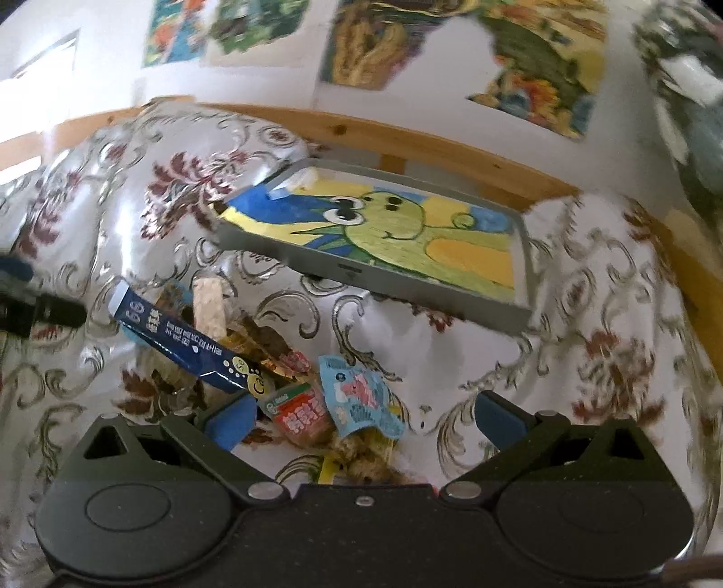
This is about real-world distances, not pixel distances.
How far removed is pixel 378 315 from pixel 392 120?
0.451 metres

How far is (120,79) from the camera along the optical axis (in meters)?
0.607

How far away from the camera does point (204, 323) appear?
10.98 inches

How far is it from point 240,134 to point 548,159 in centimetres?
55.2

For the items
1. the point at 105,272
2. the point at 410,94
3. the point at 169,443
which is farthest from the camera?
the point at 410,94

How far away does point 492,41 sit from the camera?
0.439 metres

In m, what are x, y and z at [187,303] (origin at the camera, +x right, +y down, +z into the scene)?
(-0.186, -0.009, 0.319)

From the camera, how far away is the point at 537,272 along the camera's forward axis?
0.377 m

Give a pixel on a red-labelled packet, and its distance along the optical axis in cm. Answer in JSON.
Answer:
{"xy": [303, 413], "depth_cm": 23.4}

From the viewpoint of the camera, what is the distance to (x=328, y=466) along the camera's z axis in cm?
22.5

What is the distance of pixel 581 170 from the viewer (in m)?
0.518

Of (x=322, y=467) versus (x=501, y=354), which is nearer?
(x=322, y=467)

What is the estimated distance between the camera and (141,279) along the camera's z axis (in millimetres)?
331

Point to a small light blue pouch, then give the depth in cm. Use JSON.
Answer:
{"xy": [357, 393], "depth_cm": 25.6}

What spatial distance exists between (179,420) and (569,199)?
546 millimetres

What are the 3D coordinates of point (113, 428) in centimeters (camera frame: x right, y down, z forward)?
(-6.5, 3.0, 6.5)

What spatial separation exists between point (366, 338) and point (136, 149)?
428mm

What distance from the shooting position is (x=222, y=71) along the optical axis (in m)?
0.569

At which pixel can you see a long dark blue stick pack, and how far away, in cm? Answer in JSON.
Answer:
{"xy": [190, 347], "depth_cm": 21.9}

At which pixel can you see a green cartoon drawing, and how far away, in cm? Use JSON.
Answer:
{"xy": [399, 230], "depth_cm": 43.1}

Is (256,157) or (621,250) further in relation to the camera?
(256,157)
